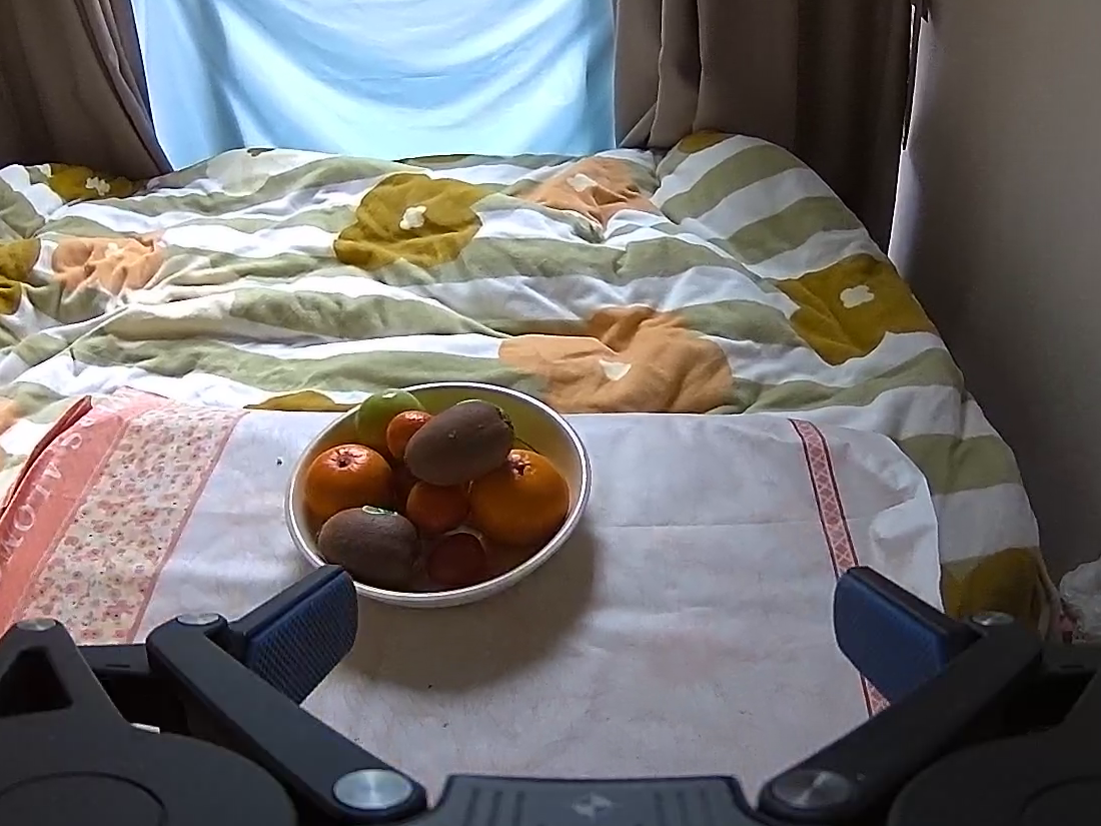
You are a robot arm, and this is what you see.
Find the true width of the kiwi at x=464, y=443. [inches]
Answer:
1.8 in
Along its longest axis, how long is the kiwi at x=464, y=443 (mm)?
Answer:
68 mm
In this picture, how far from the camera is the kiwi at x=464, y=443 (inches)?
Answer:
17.0 in
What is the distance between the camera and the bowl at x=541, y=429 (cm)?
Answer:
53.1 cm
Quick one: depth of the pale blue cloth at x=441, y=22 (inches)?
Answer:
59.5 in
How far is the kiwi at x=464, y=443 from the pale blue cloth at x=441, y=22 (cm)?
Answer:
140.9 cm
